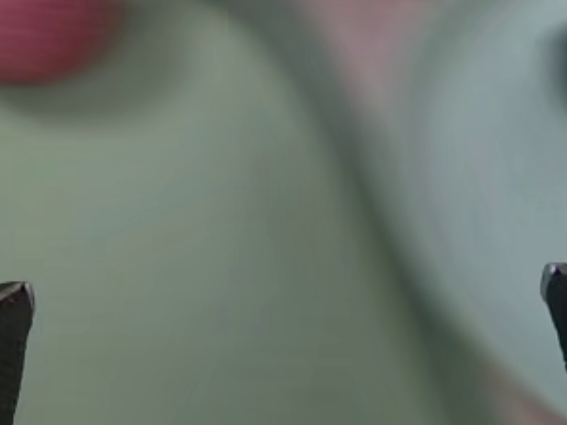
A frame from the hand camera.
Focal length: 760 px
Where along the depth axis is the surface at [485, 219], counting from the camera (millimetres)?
The surface at [485, 219] sits about 242 millimeters away.
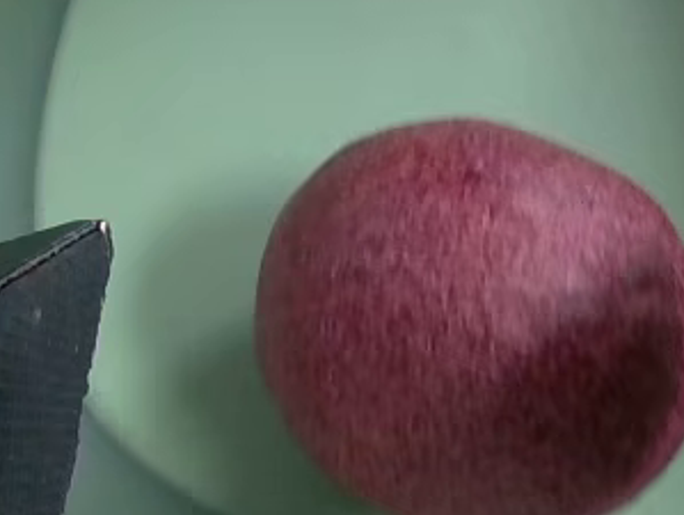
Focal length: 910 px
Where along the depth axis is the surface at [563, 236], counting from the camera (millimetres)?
The surface at [563, 236] sits about 110 millimeters away.
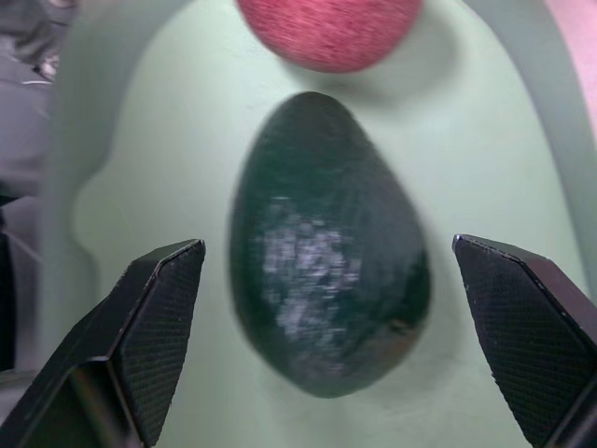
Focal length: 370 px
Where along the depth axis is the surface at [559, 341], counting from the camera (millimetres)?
The surface at [559, 341] sits about 62 millimeters away.
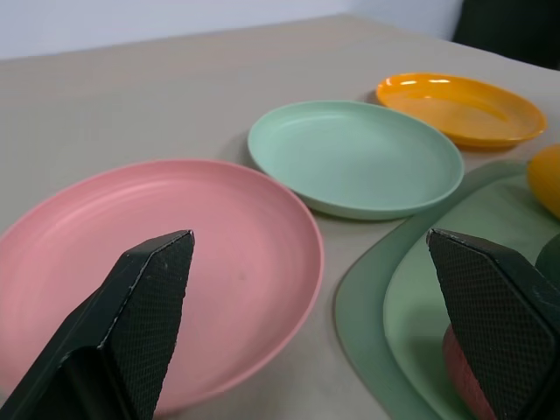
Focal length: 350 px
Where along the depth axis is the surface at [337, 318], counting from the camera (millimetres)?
The surface at [337, 318] sits about 194 millimeters away.
